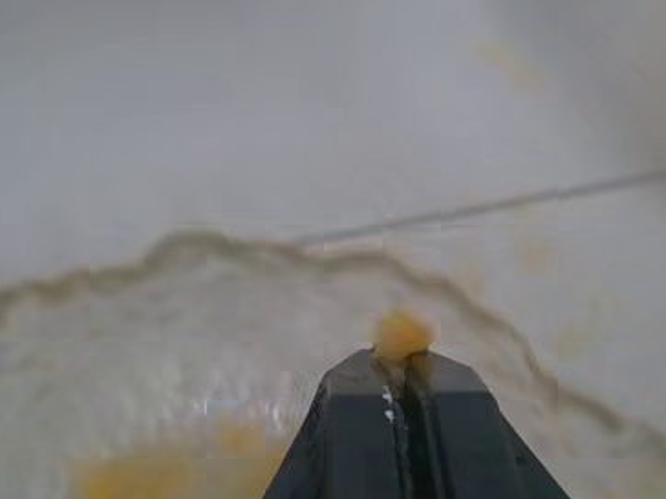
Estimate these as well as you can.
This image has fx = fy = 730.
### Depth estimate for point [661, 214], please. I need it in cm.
24.1 cm

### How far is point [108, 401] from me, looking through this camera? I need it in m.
0.185 m

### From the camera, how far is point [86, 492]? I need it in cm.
17.6 cm

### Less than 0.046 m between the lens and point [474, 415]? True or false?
False

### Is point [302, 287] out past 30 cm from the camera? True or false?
False

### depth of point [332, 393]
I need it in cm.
7.9 cm

